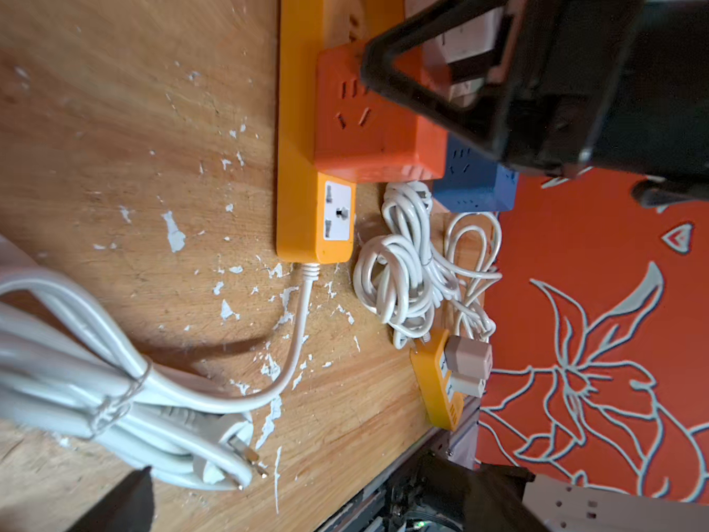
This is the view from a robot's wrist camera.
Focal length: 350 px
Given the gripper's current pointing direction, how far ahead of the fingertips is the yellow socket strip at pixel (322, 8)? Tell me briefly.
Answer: 17.2 cm or so.
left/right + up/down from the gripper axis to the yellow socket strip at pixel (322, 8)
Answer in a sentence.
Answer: It's 0.9 cm right and 12.7 cm up in the gripper's frame.
